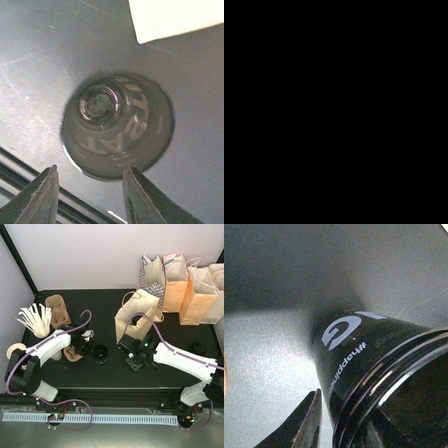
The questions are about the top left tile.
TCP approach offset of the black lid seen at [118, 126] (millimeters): 128
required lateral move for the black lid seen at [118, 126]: right
